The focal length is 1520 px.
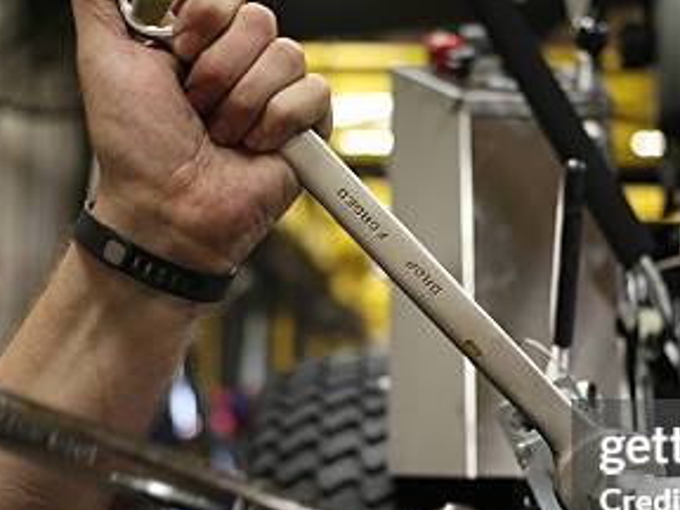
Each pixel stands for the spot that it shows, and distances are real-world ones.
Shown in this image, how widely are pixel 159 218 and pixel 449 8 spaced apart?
15.5 ft

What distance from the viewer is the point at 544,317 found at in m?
1.25

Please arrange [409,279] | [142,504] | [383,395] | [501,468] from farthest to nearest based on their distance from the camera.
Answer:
[383,395]
[501,468]
[409,279]
[142,504]

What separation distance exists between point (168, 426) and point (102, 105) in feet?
7.74

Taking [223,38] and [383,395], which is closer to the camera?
[223,38]

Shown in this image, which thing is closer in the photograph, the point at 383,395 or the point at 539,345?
the point at 539,345

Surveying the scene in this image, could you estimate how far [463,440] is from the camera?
4.42ft

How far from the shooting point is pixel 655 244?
4.21 ft

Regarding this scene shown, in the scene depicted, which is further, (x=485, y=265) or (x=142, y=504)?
(x=485, y=265)

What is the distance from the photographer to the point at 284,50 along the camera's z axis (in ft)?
2.72

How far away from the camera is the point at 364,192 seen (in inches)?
30.2

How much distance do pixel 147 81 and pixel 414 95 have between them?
0.57 metres

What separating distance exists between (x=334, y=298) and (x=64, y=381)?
44.0ft

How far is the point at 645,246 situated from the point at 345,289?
15351 mm

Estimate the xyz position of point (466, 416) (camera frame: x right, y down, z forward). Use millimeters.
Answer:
(111, 143, 1329)

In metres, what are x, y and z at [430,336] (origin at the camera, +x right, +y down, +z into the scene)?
(0.08, 0.07, 1.31)

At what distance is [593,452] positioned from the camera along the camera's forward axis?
0.72 meters

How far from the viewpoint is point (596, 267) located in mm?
1342

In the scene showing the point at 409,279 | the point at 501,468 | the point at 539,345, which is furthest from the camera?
the point at 501,468

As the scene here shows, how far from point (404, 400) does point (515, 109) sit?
284 mm

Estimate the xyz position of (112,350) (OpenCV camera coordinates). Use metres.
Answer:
(-0.14, 0.06, 0.92)

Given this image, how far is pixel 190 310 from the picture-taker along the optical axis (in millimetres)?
917

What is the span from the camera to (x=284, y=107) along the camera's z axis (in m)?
0.82
